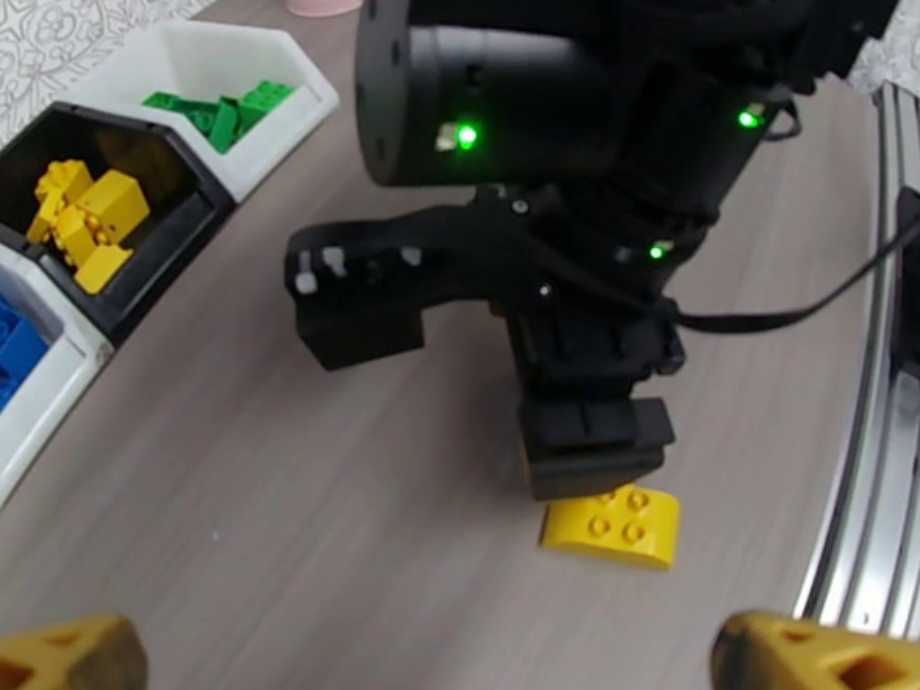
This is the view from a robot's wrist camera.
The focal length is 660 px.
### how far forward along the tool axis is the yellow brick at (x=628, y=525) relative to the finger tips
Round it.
~0.15 m

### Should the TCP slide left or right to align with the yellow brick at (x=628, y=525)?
right

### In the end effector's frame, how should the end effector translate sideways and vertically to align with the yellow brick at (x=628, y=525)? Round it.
right: 0.09 m, down: 0.11 m

